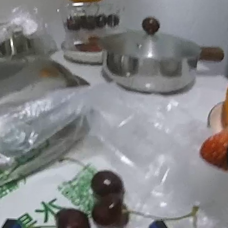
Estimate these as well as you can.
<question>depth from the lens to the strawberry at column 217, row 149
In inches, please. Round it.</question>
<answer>5 in</answer>
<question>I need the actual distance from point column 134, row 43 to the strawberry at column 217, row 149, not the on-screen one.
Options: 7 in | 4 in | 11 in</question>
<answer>11 in</answer>
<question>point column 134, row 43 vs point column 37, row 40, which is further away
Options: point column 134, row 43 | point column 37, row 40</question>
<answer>point column 37, row 40</answer>
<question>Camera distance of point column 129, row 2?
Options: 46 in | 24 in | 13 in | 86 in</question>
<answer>24 in</answer>
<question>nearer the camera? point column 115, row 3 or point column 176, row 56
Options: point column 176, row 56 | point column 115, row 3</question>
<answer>point column 176, row 56</answer>
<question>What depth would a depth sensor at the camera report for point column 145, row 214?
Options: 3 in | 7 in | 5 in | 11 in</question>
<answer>7 in</answer>
